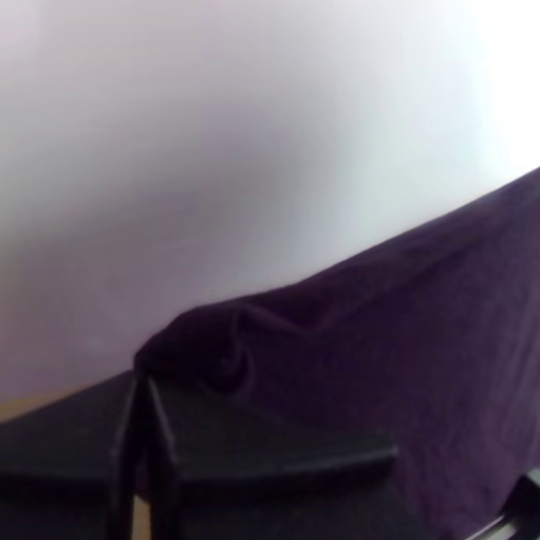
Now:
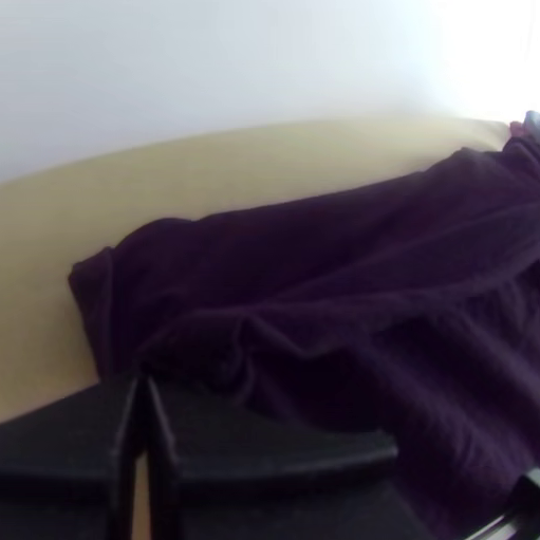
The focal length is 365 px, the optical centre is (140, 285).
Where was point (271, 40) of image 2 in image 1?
[324, 202]
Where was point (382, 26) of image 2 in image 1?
[426, 159]
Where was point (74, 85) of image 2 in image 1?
[136, 269]
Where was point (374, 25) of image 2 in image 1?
[419, 160]
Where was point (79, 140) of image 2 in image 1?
[140, 317]
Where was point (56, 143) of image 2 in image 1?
[118, 320]
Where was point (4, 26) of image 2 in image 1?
[64, 212]
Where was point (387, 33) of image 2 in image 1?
[430, 164]
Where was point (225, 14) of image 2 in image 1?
[284, 184]
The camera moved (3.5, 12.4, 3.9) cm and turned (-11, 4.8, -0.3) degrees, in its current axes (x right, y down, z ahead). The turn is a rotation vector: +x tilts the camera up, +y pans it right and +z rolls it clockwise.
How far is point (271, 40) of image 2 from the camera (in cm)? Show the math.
Match in image 1: (324, 202)
Lens distortion: too large to triangulate
Depth ≈ 35.5 cm
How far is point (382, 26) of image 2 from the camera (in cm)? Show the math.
Match in image 1: (426, 159)
Lens distortion: too large to triangulate
Depth ≈ 34.7 cm
